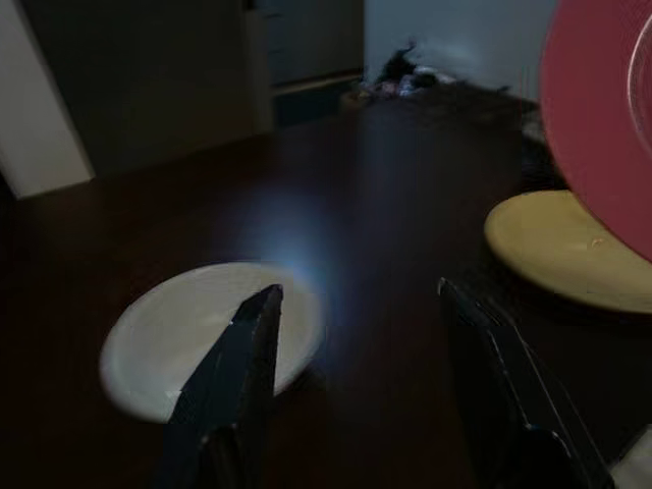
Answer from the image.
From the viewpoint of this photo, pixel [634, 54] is 19.4cm away.
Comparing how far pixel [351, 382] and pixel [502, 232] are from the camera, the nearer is pixel [351, 382].
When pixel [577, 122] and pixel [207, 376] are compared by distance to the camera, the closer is pixel [207, 376].
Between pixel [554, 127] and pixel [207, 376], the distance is 20.0cm.
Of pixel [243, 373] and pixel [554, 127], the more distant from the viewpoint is pixel [554, 127].
